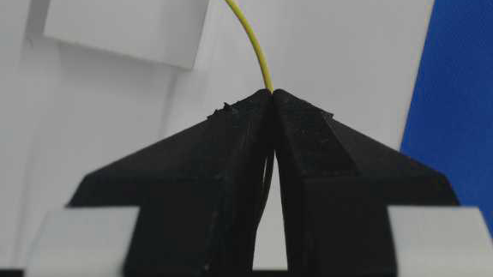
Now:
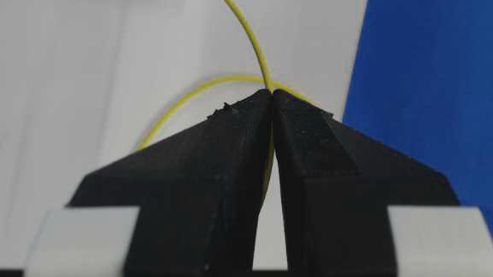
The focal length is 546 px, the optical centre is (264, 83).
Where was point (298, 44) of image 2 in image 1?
hidden
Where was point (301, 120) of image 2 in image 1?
on the gripper
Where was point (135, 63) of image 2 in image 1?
hidden
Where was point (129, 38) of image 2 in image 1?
[142, 133]
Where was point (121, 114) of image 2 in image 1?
hidden
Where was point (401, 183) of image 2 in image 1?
on the gripper
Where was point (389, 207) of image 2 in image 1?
on the gripper
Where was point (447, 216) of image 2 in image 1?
on the gripper
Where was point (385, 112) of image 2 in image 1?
hidden
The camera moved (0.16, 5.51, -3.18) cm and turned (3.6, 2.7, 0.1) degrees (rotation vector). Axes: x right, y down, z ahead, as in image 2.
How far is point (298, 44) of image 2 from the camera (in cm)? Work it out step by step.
Same point in image 1: hidden, so can't triangulate
Depth ~ 25.9 cm
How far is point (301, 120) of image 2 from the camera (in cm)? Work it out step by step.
Same point in image 1: it moves with the camera, so can't triangulate
Depth ~ 11.7 cm
